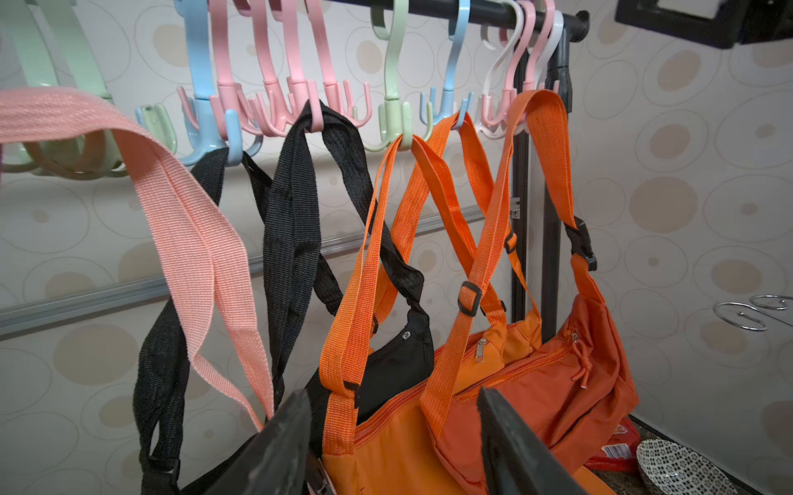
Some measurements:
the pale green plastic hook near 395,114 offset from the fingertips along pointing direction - 22 cm
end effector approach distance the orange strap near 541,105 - 26 cm
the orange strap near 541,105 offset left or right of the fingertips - right by 15 cm
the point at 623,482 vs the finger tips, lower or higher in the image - lower
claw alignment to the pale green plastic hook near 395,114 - right by 0 cm, up by 7 cm
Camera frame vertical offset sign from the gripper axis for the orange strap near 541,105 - up
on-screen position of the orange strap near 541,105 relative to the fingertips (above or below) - above
